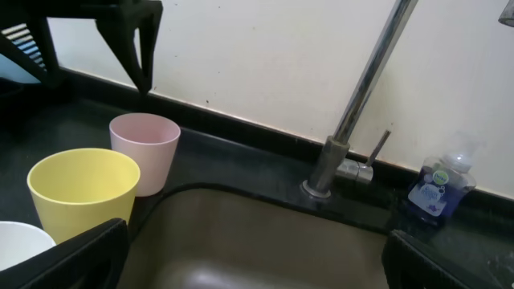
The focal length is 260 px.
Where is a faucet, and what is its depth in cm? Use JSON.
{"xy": [362, 95], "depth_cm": 37.9}
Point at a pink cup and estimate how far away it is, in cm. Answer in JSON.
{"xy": [144, 152], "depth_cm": 29.1}
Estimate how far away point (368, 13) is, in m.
0.433
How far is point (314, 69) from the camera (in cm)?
47.6
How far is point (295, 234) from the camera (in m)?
0.423
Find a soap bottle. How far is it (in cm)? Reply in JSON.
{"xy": [438, 189], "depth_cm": 46.8}
